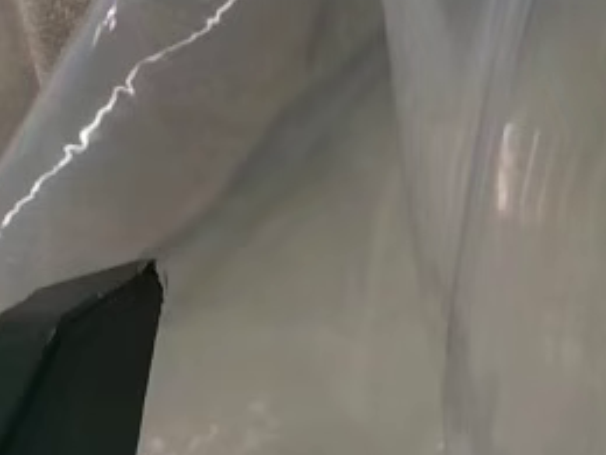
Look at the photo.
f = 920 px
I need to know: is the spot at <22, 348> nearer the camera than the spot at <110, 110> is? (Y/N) Y
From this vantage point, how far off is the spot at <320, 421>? Somewhere near 152 mm.
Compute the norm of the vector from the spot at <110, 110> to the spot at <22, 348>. Around 81 mm, point to point.
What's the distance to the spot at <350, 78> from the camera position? 152 mm.
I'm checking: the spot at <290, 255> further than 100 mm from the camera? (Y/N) Y
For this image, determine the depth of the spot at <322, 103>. Approximately 154 mm.
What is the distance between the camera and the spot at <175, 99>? The camera is 151 mm from the spot at <175, 99>.
